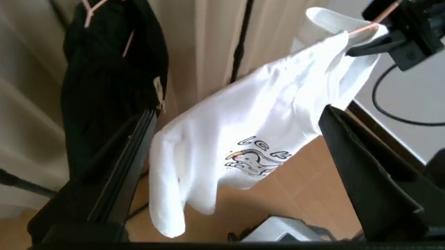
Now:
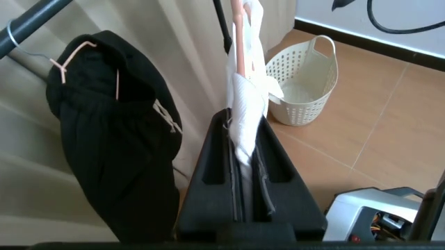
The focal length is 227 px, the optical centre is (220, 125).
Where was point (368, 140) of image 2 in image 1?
[313, 180]
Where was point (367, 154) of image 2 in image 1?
[307, 191]
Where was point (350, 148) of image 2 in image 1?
[296, 180]
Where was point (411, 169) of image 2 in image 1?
[334, 216]
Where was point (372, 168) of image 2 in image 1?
[306, 204]
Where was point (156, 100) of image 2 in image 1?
[158, 76]
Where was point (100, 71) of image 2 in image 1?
[118, 26]
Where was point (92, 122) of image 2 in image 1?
[98, 75]
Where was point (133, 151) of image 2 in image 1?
[121, 114]
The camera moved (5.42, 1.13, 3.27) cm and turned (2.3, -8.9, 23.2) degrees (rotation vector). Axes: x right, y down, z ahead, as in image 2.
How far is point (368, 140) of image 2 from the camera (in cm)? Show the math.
In image 1: (313, 180)
Lens distortion: small
Corrected for the turn = (313, 180) rotated by (-2.3, 8.9, -23.2) degrees = (375, 142)
Shift in x = 375 - 368 = 7 px, too small to triangulate
Depth ≈ 117.5 cm
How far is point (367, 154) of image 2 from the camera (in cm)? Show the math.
In image 1: (307, 191)
Lens distortion: small
Corrected for the turn = (307, 191) rotated by (-2.3, 8.9, -23.2) degrees = (374, 156)
Shift in x = 374 - 367 = 7 px, too small to triangulate
Depth ≈ 115.1 cm
